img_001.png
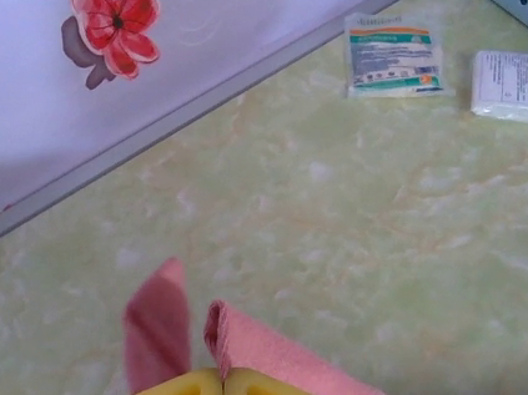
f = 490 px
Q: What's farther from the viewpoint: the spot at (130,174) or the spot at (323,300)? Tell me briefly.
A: My answer is the spot at (130,174).
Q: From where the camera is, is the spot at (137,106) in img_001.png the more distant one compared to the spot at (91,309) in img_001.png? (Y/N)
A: Y
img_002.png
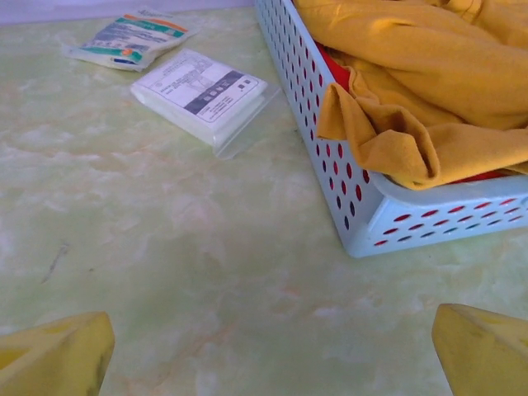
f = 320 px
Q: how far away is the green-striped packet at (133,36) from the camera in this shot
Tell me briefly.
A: The depth is 32.3 cm.
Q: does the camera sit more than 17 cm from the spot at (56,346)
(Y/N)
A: N
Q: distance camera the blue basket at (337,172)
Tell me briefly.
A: 19.2 cm or so.
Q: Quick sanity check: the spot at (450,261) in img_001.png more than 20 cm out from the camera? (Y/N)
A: Y
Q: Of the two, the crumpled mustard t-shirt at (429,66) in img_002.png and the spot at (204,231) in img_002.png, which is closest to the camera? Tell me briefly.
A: I'd say the crumpled mustard t-shirt at (429,66) in img_002.png.
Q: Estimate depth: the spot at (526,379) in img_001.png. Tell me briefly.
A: 35.5 cm.
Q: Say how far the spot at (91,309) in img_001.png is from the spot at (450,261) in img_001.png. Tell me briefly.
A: That's roughly 28.8 cm.
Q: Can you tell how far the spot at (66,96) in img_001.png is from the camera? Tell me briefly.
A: Approximately 40.4 cm.
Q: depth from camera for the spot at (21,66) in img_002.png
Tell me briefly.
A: The spot at (21,66) in img_002.png sits about 30.3 cm away.
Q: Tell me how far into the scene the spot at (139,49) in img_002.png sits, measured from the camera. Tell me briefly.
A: About 29.7 cm.
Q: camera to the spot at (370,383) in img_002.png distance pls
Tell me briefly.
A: Roughly 16.2 cm.
